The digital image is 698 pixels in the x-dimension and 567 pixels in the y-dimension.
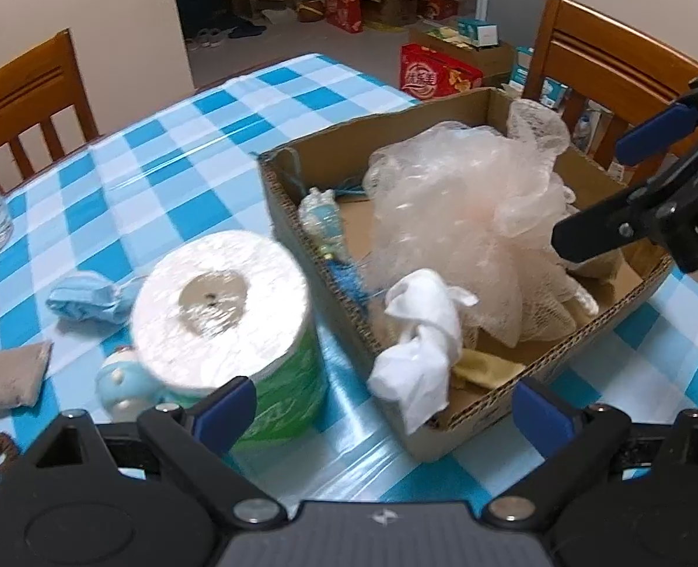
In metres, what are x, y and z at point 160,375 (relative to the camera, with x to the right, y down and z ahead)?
(-0.088, 0.043, 0.187)

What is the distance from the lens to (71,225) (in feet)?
1.343

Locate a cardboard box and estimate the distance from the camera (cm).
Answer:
[559, 348], 21.2 cm

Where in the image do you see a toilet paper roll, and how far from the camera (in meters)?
(226, 313), 0.206 meters

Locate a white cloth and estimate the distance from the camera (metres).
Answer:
[425, 343], 0.197 metres

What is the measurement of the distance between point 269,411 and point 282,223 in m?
0.149

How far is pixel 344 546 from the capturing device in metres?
0.051

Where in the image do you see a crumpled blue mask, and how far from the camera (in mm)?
[80, 296], 296 mm

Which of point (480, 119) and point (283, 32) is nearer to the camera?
point (480, 119)

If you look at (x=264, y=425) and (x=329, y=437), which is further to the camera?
(x=329, y=437)

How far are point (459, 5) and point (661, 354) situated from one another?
3.511 metres

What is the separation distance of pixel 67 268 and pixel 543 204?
1.365ft

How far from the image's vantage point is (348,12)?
2.590 meters

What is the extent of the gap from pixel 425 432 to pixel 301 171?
0.234m

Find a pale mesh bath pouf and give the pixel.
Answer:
(466, 214)

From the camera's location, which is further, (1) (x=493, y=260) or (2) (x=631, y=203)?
(1) (x=493, y=260)

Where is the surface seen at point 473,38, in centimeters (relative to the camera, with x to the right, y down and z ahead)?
(50.4, -103.3, 157.3)

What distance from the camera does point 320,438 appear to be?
261 mm

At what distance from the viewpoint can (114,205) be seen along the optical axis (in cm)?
42.2

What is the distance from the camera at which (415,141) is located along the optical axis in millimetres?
278

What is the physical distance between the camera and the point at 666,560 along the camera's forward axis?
37 mm

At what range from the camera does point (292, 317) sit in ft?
0.670
